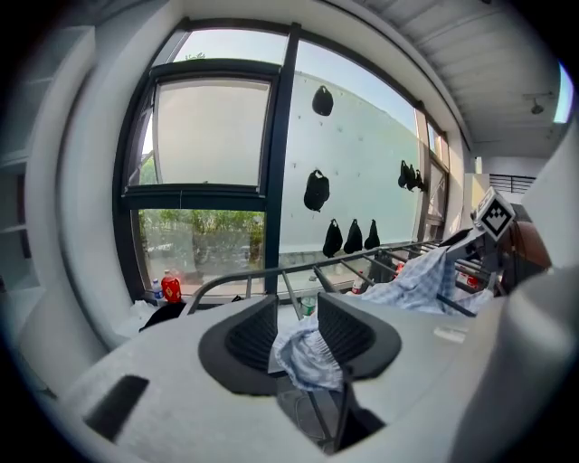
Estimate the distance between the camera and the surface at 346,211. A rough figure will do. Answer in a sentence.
Along the camera's viewing axis, the surface at 346,211 is 934 mm out.
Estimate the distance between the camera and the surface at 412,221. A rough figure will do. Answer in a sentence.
The picture puts the surface at 412,221 at a depth of 1254 mm.
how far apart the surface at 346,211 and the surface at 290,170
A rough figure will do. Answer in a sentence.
Taking depth into account, the surface at 346,211 and the surface at 290,170 are 478 mm apart.
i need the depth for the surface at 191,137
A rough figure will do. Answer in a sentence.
Judging by eye, the surface at 191,137 is 584 mm from the camera.
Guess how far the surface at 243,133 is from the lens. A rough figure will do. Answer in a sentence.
The surface at 243,133 has a depth from the camera of 668 mm.
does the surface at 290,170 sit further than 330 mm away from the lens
yes
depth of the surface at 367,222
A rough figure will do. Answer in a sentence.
In this image, the depth of the surface at 367,222 is roughly 1019 mm.
